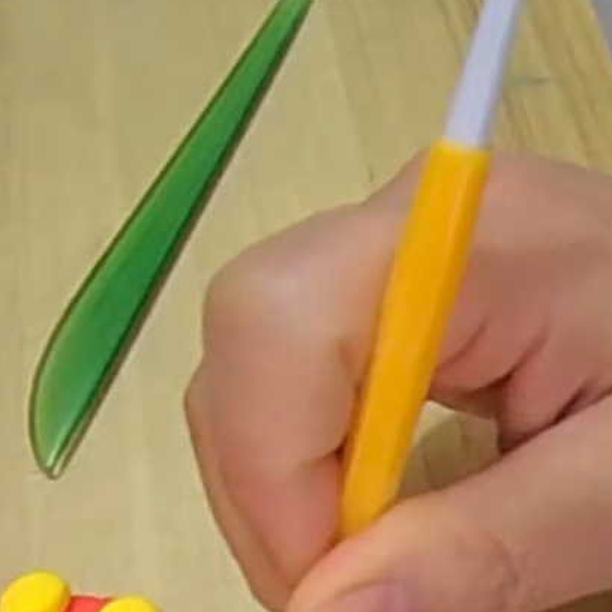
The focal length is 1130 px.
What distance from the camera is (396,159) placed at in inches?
11.34

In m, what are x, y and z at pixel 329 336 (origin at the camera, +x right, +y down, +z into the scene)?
(0.003, 0.004, 0.127)

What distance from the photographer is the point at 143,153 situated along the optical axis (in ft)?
0.968

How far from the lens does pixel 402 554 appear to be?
0.137 metres

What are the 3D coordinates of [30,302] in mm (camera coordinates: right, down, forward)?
(-64, 0, 269)

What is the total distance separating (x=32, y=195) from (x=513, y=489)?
7.02 inches

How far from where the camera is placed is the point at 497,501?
142 mm

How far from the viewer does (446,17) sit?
0.313 meters

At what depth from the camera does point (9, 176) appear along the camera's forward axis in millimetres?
290

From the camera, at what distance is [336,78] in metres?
0.302

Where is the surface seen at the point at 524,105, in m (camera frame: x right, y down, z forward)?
(0.057, -0.052, 0.296)

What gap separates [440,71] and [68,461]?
0.141m

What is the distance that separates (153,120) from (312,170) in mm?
45

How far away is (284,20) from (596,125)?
0.087m

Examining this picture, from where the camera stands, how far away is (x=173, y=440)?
24.6cm

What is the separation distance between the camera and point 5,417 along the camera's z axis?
252mm
